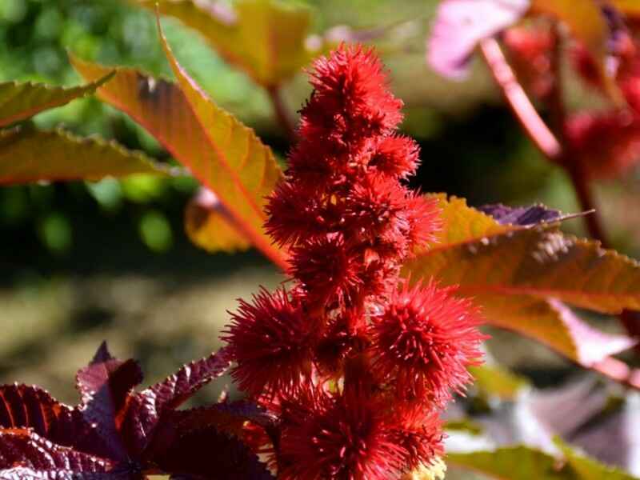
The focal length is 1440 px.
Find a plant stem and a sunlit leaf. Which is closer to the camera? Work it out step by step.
Plant stem: at (518, 99), depth ~ 61.1 cm
Sunlit leaf: at (531, 279), depth ~ 40.4 cm
Depths: 40.4 < 61.1
Answer: sunlit leaf
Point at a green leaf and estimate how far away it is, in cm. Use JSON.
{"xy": [201, 142], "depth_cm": 41.7}
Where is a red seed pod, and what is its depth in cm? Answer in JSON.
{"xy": [426, 343], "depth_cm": 33.8}
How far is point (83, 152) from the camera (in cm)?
39.4
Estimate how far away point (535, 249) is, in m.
0.391
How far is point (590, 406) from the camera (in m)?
0.598
